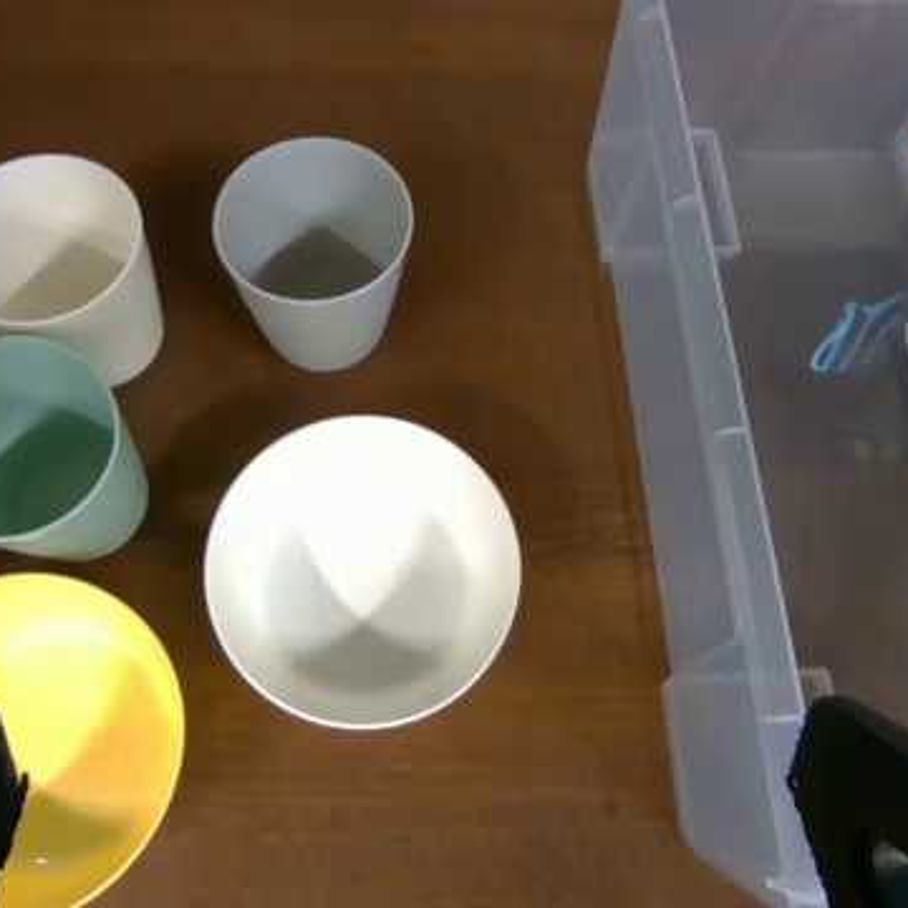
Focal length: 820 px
1. Is the green cup at pixel <16, 450> closer to the left or right edge of the photo?
[A] left
[B] right
[A] left
2. Looking at a transparency of this image from the side where it reads correctly, is the white cup at pixel <44, 266> to the left or right?
[A] left
[B] right
[A] left
3. Is the yellow bowl at pixel <26, 644> neither left of the centre nor in the exact middle of the photo?
[A] no
[B] yes
[A] no
